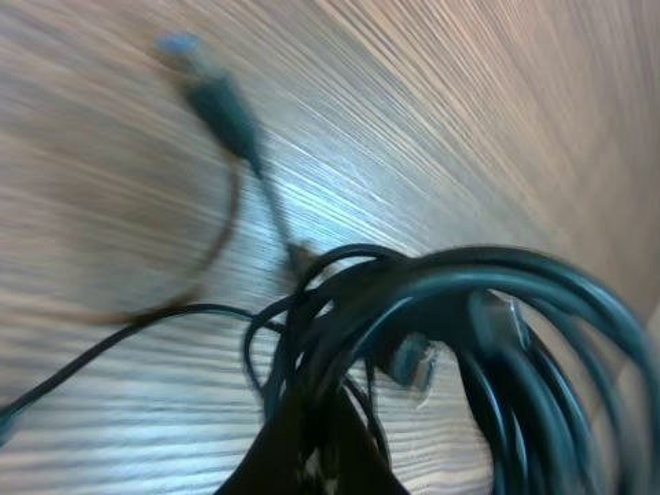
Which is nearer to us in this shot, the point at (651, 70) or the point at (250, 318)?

point at (250, 318)

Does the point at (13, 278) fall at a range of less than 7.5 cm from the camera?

no

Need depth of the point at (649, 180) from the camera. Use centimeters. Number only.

47.2

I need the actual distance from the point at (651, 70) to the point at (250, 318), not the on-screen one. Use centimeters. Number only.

38.4

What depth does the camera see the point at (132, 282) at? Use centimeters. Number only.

14.4

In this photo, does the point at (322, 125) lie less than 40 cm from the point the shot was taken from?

yes

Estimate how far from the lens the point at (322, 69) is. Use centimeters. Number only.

16.3

